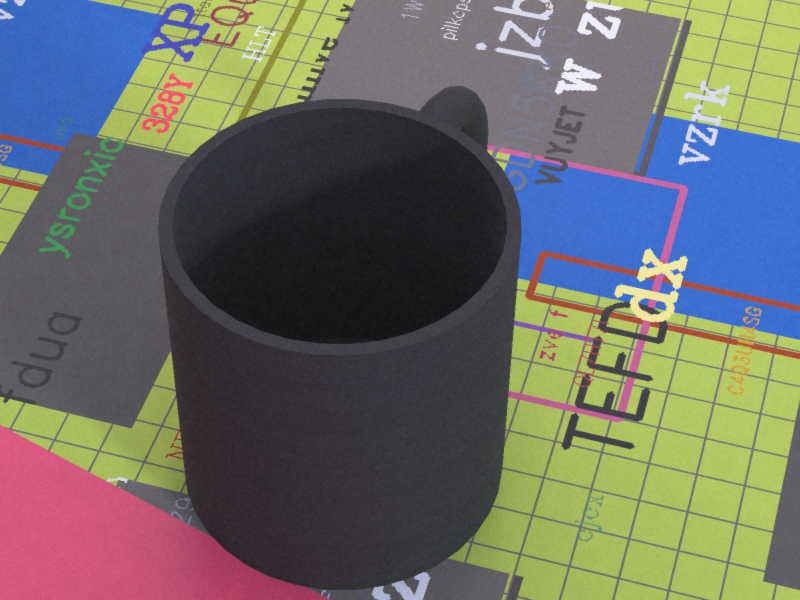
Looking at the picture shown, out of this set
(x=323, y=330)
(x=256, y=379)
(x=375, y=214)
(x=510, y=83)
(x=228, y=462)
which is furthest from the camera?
(x=510, y=83)

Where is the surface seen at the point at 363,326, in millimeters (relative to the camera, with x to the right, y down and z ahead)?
(-9, 7, 488)

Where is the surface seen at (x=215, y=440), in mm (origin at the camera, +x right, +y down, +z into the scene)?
(-40, 30, 423)

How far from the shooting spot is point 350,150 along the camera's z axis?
0.45 m

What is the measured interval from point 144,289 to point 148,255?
0.48 inches

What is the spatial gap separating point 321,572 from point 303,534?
0.046 ft

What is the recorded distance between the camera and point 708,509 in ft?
1.51

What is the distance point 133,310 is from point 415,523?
0.361 ft

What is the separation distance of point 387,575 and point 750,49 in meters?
0.22

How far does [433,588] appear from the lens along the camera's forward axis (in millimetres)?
446

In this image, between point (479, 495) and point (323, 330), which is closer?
point (479, 495)

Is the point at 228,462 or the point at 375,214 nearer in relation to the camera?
the point at 228,462

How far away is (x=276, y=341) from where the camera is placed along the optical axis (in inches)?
15.29

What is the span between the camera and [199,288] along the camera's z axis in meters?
0.45

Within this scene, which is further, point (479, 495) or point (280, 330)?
point (280, 330)

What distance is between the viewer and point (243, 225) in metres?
0.45

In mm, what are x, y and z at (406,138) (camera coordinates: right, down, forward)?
(1, -36, 438)

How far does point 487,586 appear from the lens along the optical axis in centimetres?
44.6

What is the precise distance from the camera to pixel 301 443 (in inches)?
16.04

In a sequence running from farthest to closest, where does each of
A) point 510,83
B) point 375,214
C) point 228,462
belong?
point 510,83
point 375,214
point 228,462

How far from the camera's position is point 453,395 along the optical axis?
0.41 meters

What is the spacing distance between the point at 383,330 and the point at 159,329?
5.8cm

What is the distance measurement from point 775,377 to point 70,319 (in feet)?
0.58
